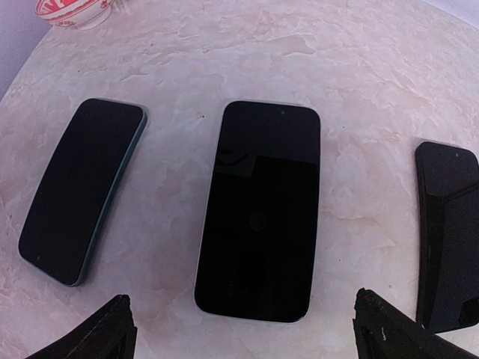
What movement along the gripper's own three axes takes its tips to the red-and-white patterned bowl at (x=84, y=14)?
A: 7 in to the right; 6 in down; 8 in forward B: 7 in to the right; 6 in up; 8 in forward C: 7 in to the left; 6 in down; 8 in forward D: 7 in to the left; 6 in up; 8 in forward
D

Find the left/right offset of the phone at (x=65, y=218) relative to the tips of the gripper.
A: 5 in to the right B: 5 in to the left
B

